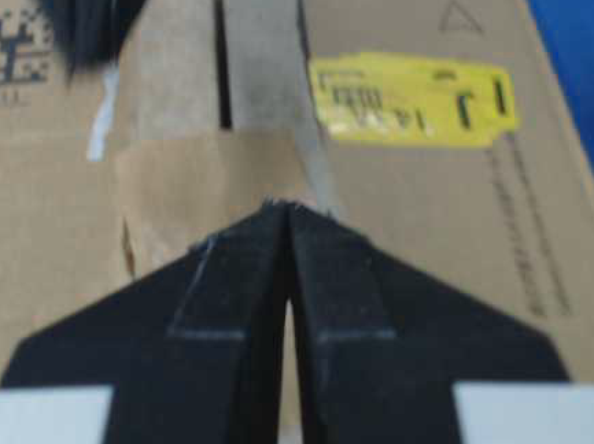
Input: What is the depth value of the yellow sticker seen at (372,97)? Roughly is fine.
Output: Estimated at 0.26m.
